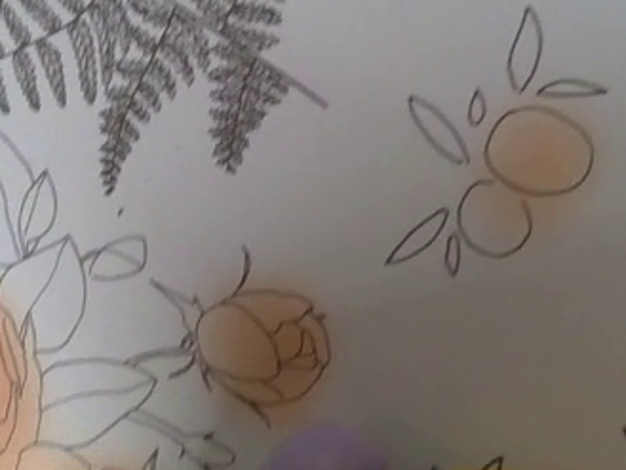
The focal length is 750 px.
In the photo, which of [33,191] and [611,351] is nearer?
[611,351]

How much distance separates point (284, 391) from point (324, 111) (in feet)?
0.127

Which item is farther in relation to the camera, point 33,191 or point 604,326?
point 33,191

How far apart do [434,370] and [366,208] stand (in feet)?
0.075

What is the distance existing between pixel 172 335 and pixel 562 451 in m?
0.054

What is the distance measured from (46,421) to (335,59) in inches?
2.71

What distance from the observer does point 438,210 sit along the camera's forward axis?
9.8cm

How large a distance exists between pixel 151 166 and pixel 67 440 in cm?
4.3

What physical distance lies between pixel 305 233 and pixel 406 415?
2.8 cm

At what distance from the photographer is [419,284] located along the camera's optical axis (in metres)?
0.098

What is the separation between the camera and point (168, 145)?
0.108 meters

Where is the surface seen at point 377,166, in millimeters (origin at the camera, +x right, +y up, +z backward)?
(9, 9, -100)

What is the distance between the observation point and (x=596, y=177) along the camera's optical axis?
0.307 ft

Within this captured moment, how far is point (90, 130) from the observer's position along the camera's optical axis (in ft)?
0.364

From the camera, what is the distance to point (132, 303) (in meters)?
0.108

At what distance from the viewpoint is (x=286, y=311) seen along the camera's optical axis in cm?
10.2

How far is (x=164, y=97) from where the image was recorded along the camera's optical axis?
108mm

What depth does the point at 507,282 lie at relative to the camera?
3.77 inches

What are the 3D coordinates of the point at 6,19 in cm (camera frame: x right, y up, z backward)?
(-4.9, 3.5, -11.5)

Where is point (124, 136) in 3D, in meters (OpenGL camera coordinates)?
(-0.028, 0.015, -0.109)
